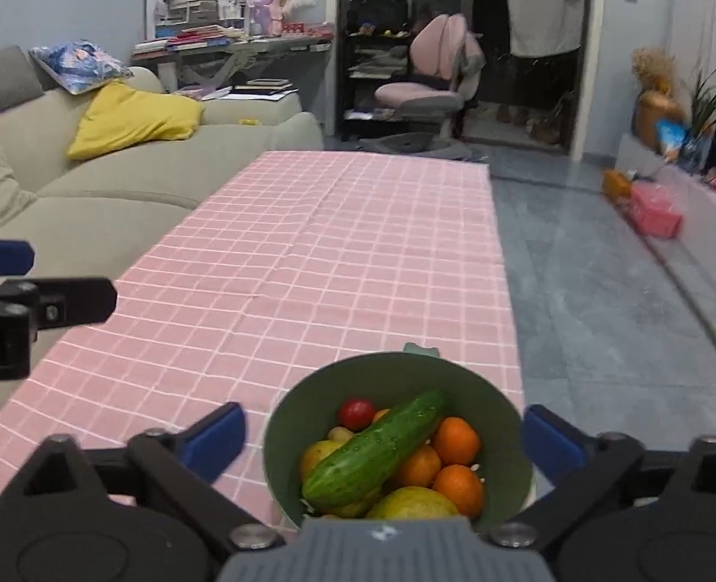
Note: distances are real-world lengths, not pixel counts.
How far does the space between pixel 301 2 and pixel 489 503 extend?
9.916 ft

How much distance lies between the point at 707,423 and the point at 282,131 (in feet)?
5.279

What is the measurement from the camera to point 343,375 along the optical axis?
1.224 feet

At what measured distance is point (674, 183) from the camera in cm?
175.2

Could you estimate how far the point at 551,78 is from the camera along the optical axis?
10.472 feet

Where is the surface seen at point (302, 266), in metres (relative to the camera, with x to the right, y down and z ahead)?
(-0.083, -0.037, 0.664)

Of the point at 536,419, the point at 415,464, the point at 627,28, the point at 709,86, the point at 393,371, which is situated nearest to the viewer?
the point at 536,419

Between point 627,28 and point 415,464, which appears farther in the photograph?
point 627,28

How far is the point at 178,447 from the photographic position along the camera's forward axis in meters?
0.094

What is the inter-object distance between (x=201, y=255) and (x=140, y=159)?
0.666 m

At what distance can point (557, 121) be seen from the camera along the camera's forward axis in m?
3.186

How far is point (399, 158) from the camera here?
3.741 feet

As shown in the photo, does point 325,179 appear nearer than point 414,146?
Yes

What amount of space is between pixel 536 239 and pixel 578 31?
2.243 meters

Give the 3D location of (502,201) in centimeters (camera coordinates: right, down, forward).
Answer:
(68.4, -43.1, 201.7)

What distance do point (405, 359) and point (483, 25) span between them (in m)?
3.526

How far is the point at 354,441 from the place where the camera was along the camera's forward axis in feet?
0.961

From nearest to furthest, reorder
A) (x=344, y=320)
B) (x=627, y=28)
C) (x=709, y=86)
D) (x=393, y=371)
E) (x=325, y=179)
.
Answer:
(x=393, y=371)
(x=344, y=320)
(x=325, y=179)
(x=709, y=86)
(x=627, y=28)

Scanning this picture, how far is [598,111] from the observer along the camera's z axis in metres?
2.506

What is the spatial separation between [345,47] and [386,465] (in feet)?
9.512

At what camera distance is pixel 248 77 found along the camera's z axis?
2.174 m

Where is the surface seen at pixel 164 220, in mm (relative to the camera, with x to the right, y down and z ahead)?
(-404, -147, 857)
